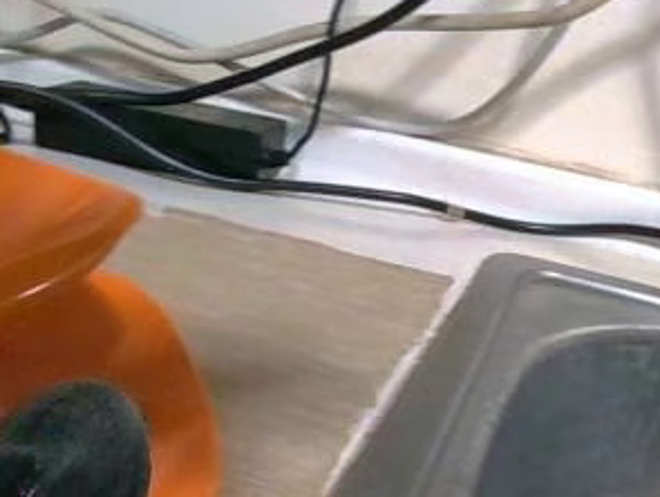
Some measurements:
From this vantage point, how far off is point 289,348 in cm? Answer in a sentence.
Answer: It's roughly 31.7 centimetres from the lens.
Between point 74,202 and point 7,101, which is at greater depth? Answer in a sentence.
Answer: I think point 7,101.
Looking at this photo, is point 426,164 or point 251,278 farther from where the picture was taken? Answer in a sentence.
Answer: That would be point 426,164.
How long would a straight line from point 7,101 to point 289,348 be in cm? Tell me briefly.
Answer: Approximately 29.0 centimetres.
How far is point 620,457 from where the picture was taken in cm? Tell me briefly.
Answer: Roughly 41.0 centimetres from the viewpoint.
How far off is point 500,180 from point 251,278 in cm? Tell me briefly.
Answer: About 20.2 centimetres, straight-line.
